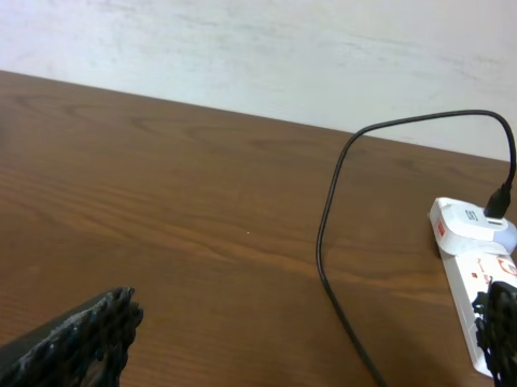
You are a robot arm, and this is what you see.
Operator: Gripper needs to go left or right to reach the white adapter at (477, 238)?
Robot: right
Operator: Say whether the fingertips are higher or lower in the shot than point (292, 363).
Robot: higher
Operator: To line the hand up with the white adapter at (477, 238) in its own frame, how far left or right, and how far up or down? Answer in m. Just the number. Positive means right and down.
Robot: 0.161, 0.100
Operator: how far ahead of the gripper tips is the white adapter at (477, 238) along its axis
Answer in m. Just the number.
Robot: 0.201
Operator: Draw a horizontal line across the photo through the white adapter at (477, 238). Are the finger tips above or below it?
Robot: below
